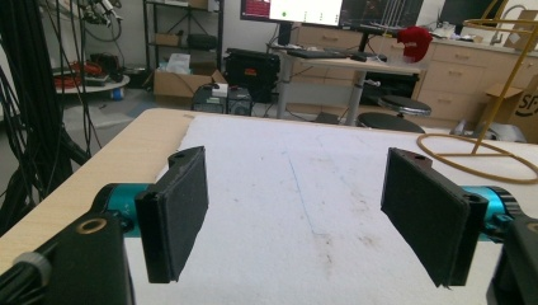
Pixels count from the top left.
What is the length of the hat at its widest or tallest, whichever is longer?
Answer:
Approximately 0.20 meters.
Distance of the cardboard box at column 165, row 40 from the lens?
Answer:
Approximately 2.70 meters.
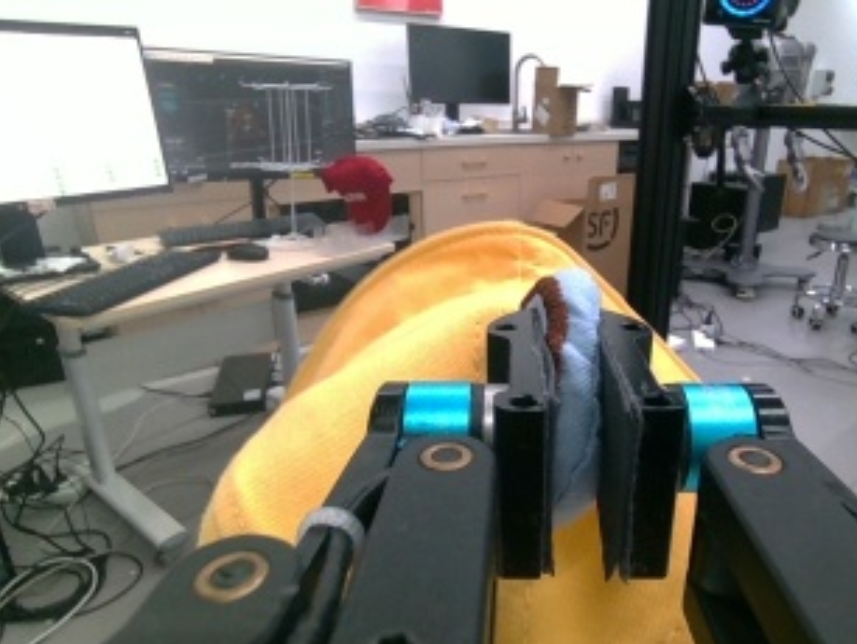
Distance of the hat from the lens?
Answer:
Approximately 1.57 meters.
